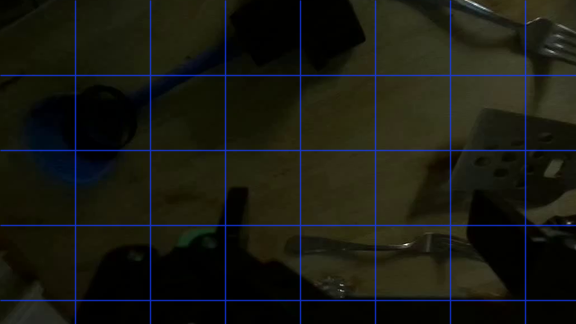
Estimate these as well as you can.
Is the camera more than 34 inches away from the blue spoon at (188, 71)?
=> No.
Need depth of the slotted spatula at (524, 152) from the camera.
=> 15.3 inches.
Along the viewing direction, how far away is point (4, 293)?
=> 19.6 inches.
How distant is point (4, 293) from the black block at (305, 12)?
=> 19.3 inches.
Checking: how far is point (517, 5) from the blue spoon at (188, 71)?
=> 10.9 inches.
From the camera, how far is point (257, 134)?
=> 15.7 inches.
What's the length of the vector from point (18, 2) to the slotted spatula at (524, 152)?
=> 57.5 inches.
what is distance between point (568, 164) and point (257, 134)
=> 11.7 inches.
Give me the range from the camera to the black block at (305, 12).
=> 12.0 inches.
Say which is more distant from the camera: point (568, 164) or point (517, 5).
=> Point (568, 164).
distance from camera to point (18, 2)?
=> 49.8 inches.
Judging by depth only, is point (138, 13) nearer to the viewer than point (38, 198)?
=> Yes.
